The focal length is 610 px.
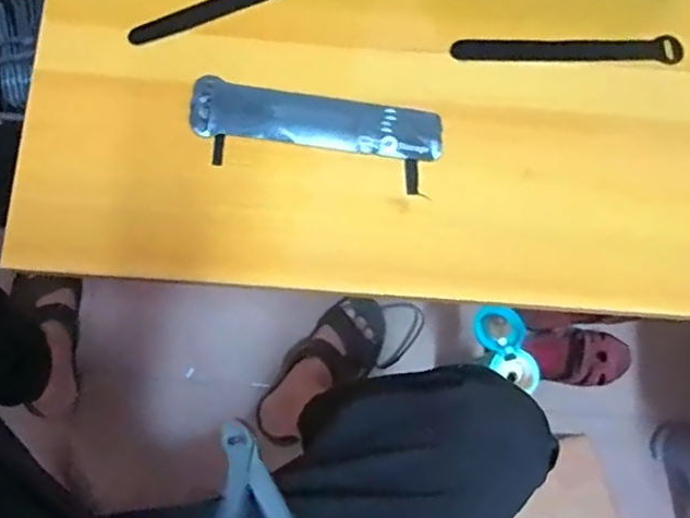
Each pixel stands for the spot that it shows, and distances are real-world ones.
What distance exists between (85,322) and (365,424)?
1.712ft

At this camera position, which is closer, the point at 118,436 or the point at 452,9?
the point at 452,9

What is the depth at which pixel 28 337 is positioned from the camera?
2.234 feet

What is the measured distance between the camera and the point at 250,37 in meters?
0.51

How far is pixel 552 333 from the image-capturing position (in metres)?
1.01

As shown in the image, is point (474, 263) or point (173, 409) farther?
point (173, 409)

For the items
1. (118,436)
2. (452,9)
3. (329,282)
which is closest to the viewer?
(329,282)

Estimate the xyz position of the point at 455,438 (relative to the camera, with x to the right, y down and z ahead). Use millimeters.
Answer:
(81, 137, 483)

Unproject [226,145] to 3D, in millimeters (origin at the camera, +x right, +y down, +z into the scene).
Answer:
(-96, -90, 482)

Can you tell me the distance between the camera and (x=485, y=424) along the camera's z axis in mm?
480

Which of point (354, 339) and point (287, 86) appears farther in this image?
point (354, 339)

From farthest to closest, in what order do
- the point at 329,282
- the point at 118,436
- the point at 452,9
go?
the point at 118,436
the point at 452,9
the point at 329,282

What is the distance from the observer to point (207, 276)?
18.36 inches

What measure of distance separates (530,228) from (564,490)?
402 mm

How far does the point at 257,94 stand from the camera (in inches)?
19.72

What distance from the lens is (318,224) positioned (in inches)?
18.99

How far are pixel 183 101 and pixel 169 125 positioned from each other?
25mm

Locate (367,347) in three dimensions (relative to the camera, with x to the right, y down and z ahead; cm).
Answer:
(3.0, 13.0, 91.1)

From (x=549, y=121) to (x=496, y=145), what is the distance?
50 millimetres

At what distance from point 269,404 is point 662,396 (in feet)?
2.00

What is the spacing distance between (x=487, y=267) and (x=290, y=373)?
0.44 meters

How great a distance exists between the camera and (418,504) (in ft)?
1.54

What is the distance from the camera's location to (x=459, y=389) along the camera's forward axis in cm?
49.6
